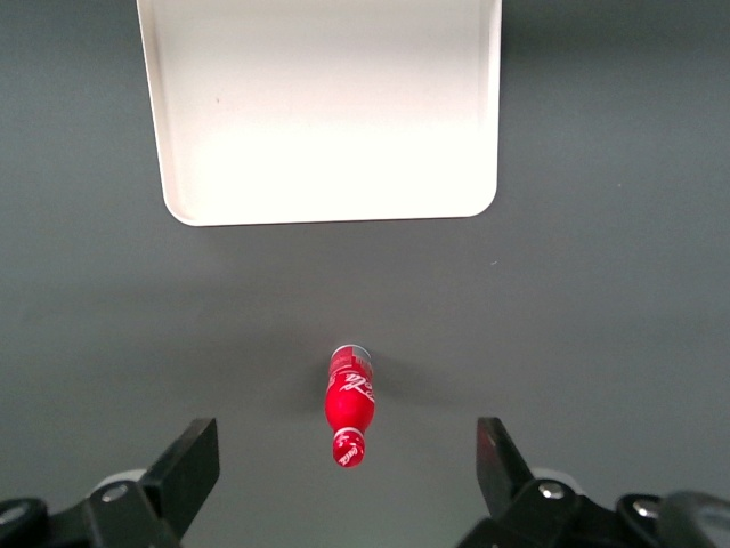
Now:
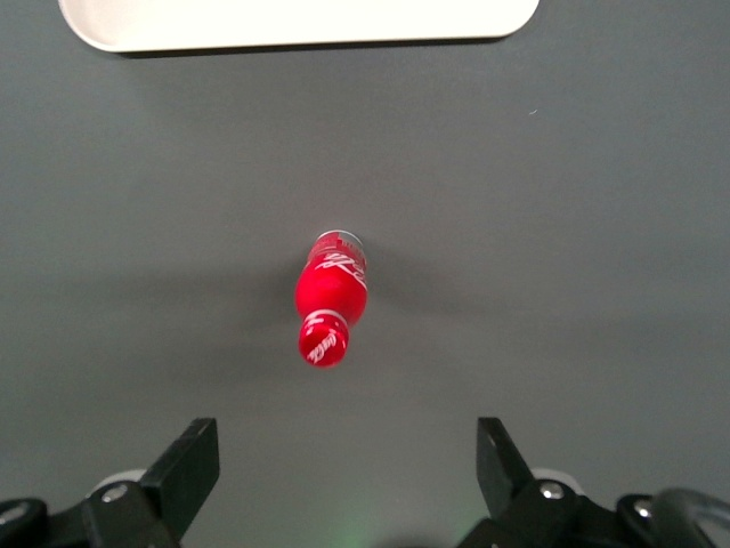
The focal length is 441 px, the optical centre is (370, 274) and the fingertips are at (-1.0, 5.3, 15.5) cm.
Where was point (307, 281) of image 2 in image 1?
[333, 400]
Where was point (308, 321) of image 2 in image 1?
[338, 436]
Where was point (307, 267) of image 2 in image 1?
[332, 385]
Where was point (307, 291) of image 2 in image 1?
[334, 410]
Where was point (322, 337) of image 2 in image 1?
[348, 449]
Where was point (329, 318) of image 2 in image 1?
[352, 434]
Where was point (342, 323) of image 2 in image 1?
[360, 437]
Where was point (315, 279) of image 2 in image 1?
[339, 400]
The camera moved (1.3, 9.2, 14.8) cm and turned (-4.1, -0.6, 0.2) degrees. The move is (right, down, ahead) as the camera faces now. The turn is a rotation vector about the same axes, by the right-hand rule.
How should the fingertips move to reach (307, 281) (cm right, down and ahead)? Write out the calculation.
In image 1: (333, 400)
Lens distortion: small
Without the rotation = (333, 400) rotated by (4.1, 0.6, -0.2) degrees = (339, 367)
Disparity in y = 367 - 281 = 86 px
Pixels from centre = 367 - 274 = 93 px
Depth = (focal length · move down - pixels from centre · move ahead) / disparity = (441 · 9.2 - 93 · 14.8) / 86 = (4057.2 - 1376.4) / 86 = 2680.8 / 86 = 31.2 cm
Right of the camera = (x - centre x) · depth / focal length = (307 - 370) · 31.2 / 441 = -4.5 cm
Down from the camera = (y - centre y) · depth / focal length = (281 - 274) · 31.2 / 441 = 0.5 cm
From the fingertips = (right, down, depth) - fingertips = (-4.5, 0.5, 31.2) - (-1.0, 5.3, 15.5) = (-3.5, -4.8, 15.7) cm
Would the fingertips close on that exact spot? no
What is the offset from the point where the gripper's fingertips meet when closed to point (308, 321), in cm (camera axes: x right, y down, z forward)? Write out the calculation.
In image 1: (338, 436)
Lens distortion: small
Without the rotation = (338, 436) rotated by (4.1, 0.6, -0.2) degrees = (344, 401)
Disparity in y = 401 - 321 = 80 px
Pixels from centre = 401 - 274 = 127 px
Depth = (focal length · move down - pixels from centre · move ahead) / disparity = (441 · 9.2 - 127 · 14.8) / 80 = (4057.2 - 1879.6) / 80 = 2177.6 / 80 = 27.2 cm
Right of the camera = (x - centre x) · depth / focal length = (308 - 370) · 27.2 / 441 = -3.8 cm
Down from the camera = (y - centre y) · depth / focal length = (321 - 274) · 27.2 / 441 = 2.9 cm
From the fingertips = (right, down, depth) - fingertips = (-3.8, 2.9, 27.2) - (-1.0, 5.3, 15.5) = (-2.8, -2.4, 11.7) cm
Would the fingertips close on that exact spot? no
